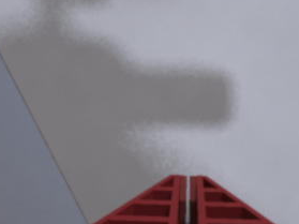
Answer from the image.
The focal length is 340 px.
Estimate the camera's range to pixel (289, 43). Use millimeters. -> Roughly 198 mm from the viewpoint.
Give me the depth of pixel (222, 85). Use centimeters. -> 20.9 cm from the camera.
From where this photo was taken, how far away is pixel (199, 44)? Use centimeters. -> That's 20.4 cm.
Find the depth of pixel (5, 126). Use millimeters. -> 1071 mm from the camera.
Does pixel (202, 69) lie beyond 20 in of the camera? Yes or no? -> no
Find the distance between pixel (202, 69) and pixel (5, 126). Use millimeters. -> About 984 mm, straight-line.
